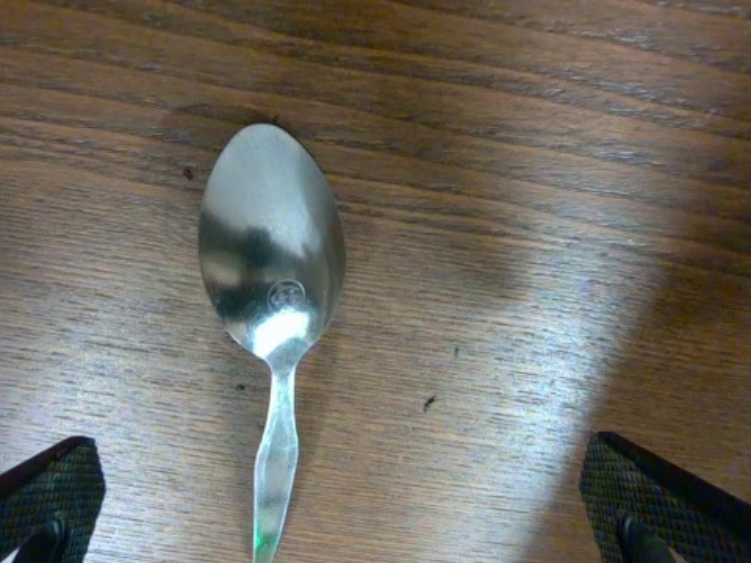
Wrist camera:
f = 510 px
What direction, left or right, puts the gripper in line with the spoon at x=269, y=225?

left

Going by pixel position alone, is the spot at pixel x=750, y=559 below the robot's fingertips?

yes

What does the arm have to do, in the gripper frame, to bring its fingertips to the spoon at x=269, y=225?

13 mm to the left, then 41 mm up, then 16 mm forward

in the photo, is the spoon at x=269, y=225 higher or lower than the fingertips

higher

